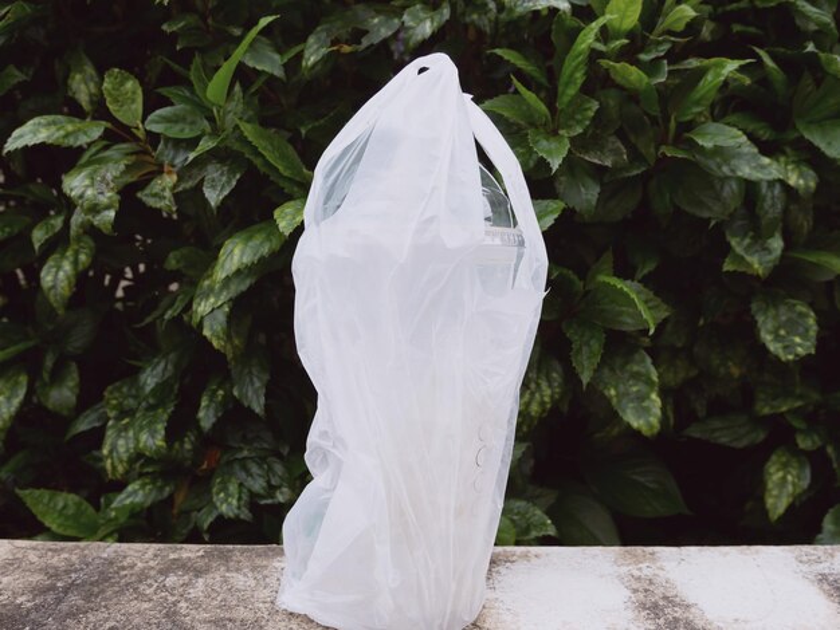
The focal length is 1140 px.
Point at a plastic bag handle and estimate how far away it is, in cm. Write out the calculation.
Location: (507, 176)
Edges: (468, 94), (546, 259)
Size in the image = √((546 − 468)² + (259 − 94)²) = 183 px
True size ≈ 7.8 cm
Distance = focal length × true size / size in the image = 1140 × 7.8 / 183 = 48.6 cm
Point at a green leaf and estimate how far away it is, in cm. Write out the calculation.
Location: (635, 485)
Edges: (585, 465), (690, 512)
Size in the image = √((690 − 585)² + (512 − 465)²) = 115 px
True size ≈ 7.3 cm
Distance = focal length × true size / size in the image = 1140 × 7.3 / 115 = 72.4 cm
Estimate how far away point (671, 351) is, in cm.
70.0
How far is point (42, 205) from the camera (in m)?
0.741
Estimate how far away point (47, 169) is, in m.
0.771
